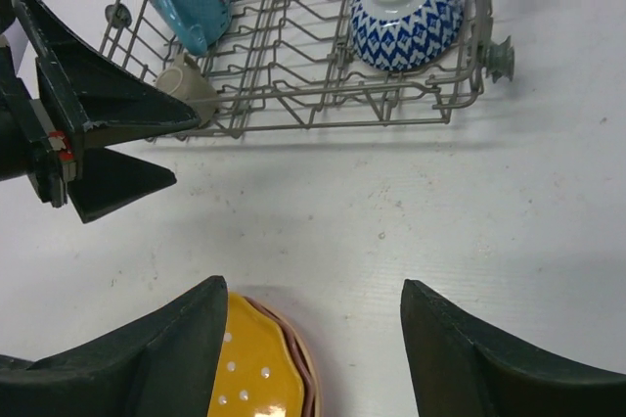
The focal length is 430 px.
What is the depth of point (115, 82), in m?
0.27
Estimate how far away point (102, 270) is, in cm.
52.9
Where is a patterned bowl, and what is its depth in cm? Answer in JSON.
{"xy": [405, 29], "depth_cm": 39.5}
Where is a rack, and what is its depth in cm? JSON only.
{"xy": [282, 69], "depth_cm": 50.6}
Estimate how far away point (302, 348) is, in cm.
35.5
